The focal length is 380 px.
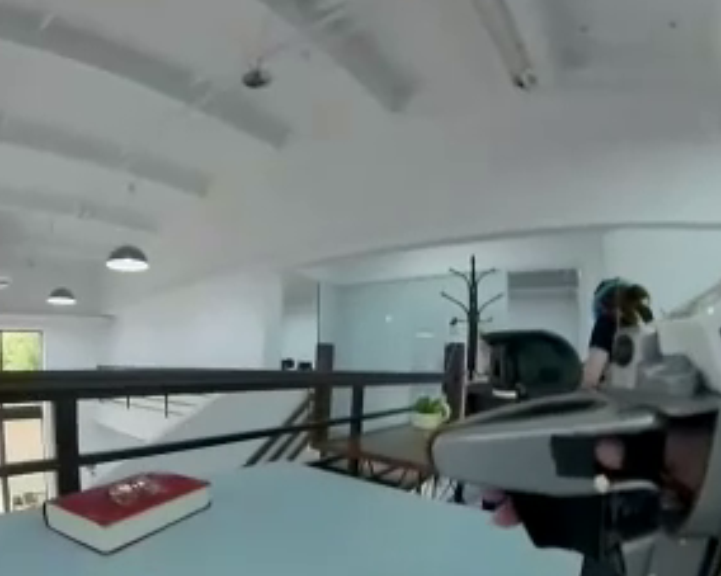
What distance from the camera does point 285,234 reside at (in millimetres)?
4711

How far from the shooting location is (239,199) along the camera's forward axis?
5080 mm

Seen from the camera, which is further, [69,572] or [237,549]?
[237,549]

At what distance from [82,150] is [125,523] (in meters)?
4.846

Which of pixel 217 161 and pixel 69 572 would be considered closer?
pixel 69 572

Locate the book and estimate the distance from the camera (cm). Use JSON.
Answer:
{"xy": [128, 511], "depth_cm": 43.4}

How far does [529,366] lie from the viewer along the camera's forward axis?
40.46 inches

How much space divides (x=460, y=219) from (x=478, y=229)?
0.191m

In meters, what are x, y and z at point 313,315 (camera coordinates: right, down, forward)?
(-0.663, 0.388, 5.589)

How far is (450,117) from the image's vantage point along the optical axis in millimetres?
3859

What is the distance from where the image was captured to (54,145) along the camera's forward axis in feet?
11.499

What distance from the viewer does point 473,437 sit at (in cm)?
17.2

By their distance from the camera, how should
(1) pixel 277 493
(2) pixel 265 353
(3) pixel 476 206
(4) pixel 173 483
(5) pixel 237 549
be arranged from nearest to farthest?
(5) pixel 237 549 < (4) pixel 173 483 < (1) pixel 277 493 < (3) pixel 476 206 < (2) pixel 265 353

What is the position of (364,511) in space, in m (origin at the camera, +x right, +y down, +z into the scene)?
(0.027, 0.424, 0.665)

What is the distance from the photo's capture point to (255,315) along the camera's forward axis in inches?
191.87

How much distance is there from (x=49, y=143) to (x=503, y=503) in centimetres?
506.7

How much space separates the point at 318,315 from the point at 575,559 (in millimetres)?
5178

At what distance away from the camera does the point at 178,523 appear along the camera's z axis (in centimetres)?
50.5
